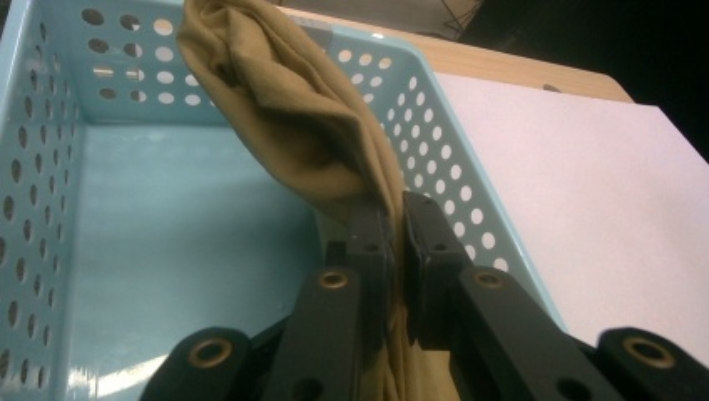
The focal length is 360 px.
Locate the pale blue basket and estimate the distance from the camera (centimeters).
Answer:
[51, 167], 15.6 centimeters

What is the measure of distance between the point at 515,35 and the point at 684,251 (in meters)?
1.272

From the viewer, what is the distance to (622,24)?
1155 mm

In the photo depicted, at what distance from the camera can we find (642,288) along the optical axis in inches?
13.75

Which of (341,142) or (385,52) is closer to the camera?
(341,142)

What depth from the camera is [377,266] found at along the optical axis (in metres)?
0.077

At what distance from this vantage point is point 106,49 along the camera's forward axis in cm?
18.7

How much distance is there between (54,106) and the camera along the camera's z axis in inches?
6.48

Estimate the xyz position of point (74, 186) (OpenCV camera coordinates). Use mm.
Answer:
(-145, -7, 186)

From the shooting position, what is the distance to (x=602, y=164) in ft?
1.477

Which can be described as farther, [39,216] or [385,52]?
[385,52]

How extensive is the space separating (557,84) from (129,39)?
0.594 metres

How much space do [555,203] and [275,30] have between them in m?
0.347

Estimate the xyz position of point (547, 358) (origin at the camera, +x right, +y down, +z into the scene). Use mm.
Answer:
(27, 22, 50)

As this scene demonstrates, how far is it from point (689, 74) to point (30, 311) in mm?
1391

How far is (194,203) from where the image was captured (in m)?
0.216

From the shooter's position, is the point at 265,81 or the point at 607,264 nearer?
the point at 265,81

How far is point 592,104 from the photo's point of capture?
1.762 feet
